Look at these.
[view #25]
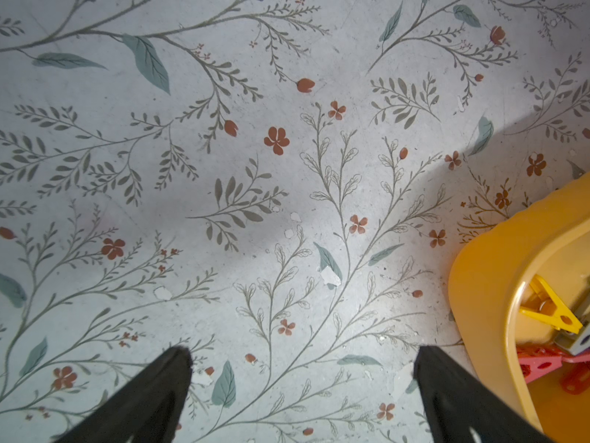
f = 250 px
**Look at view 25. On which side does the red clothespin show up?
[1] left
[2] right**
2

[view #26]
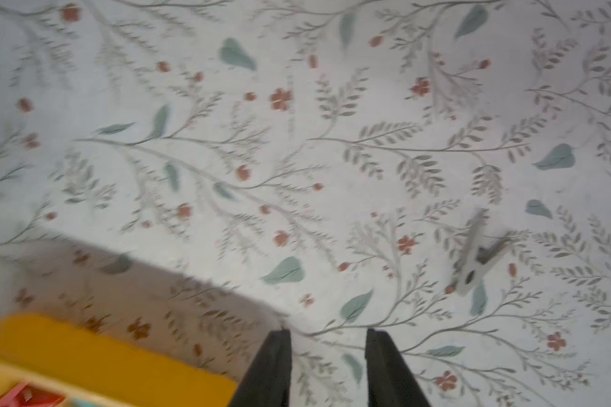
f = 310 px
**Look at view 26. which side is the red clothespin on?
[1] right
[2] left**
2

